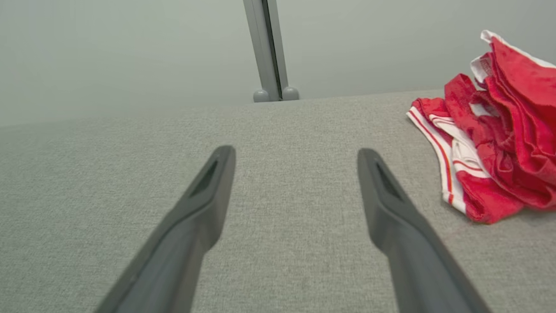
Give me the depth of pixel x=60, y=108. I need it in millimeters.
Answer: 868
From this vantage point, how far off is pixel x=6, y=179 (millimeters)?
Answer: 382
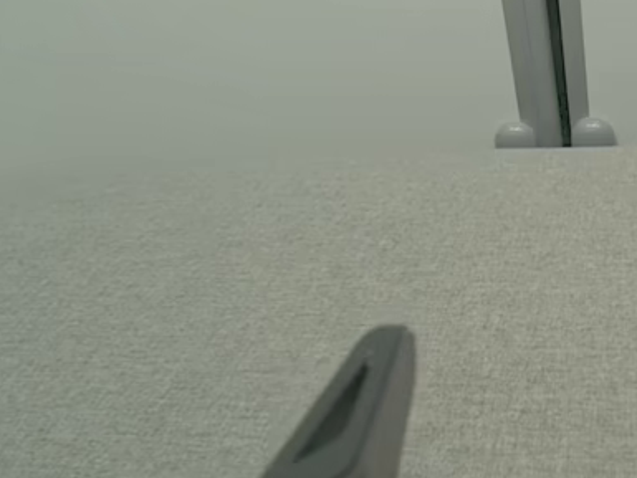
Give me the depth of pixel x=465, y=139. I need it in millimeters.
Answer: 759
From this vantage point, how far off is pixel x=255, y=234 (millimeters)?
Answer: 411
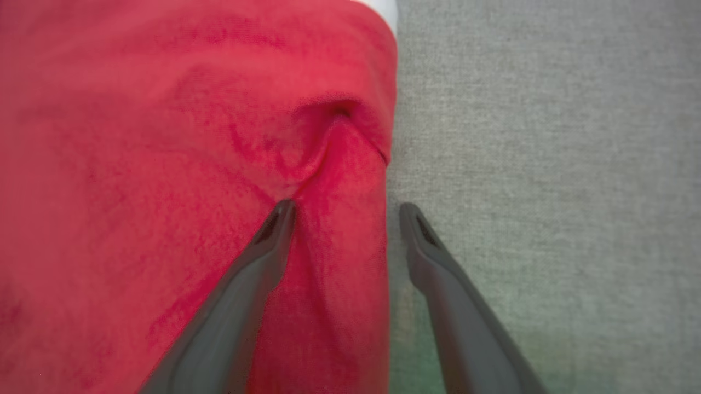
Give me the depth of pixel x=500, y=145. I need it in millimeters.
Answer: 101
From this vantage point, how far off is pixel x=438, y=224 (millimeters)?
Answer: 97
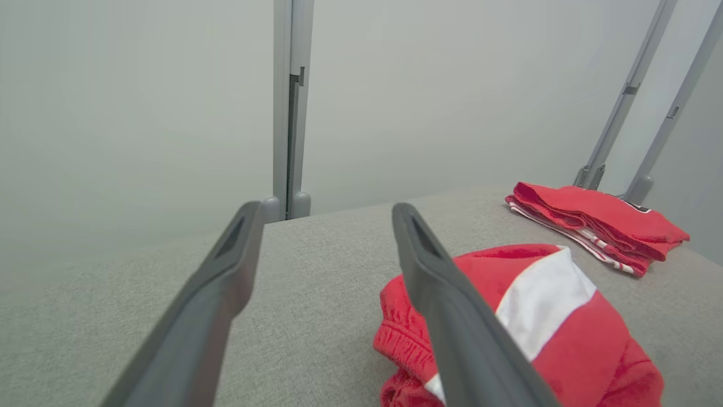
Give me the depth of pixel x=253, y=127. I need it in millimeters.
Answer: 608
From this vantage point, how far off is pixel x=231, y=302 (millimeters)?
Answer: 77
